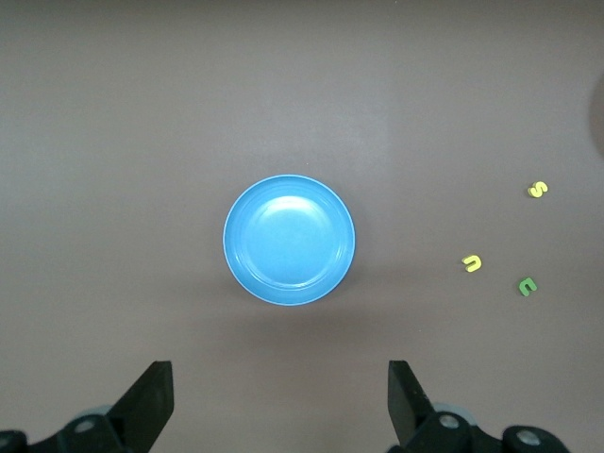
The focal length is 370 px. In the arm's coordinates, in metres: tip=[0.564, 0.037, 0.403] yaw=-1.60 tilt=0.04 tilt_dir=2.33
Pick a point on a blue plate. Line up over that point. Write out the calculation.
Blue plate: pixel (288, 241)
Going straight down, the gripper lands at: (305, 240)
Error right in the picture ≈ -0.028 m
Error up in the picture ≈ -0.001 m
Picture right, in the arm's axes = (cos(yaw), sin(yaw)) = (cos(-1.60), sin(-1.60)) = (-0.029, -1.000)
Picture up, in the arm's axes = (-sin(yaw), cos(yaw)) = (1.000, -0.029)
Move = error right * picture right + error up * picture up = -0.028 * (-0.029, -1.000) + (-0.001) * (1.000, -0.029) = (0.000, 0.028) m
Target = tip + move = (0.564, 0.037) + (0.000, 0.028) = (0.564, 0.065) m
Distance to move = sqrt(0.000^2 + 0.028^2) = 0.028 m
Already lined up (within 0.02 m)? 0.028 >= 0.02, so no
